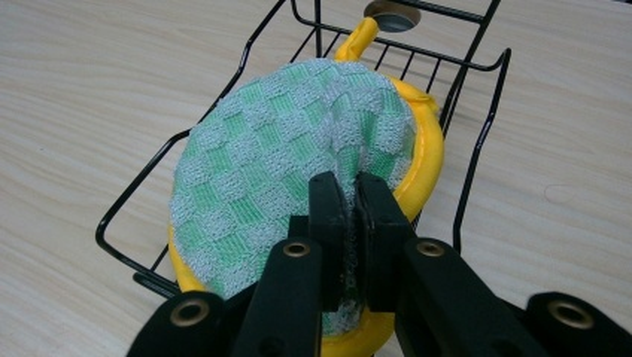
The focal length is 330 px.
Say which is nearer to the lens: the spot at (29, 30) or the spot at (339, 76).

spot at (339, 76)

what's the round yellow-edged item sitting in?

It's sitting in the black wire rack.

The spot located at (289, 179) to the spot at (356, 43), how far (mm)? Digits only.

104

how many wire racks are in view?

There is one wire rack.

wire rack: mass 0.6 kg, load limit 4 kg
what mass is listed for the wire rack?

The wire rack's listed mass is 0.6 kg.

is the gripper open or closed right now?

The gripper is nearly closed, with its fingers pinching the textured green and grey fabric.

